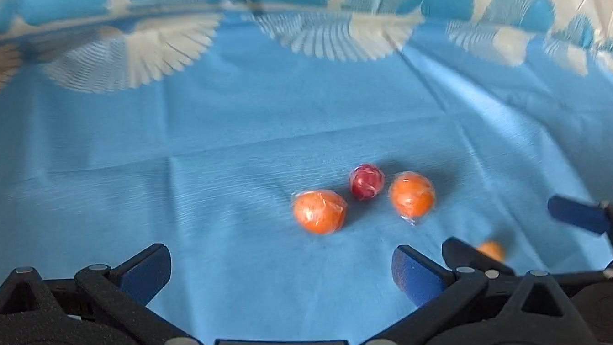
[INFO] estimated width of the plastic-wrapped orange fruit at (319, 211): 4 cm.
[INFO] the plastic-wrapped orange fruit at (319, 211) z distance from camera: 25 cm.
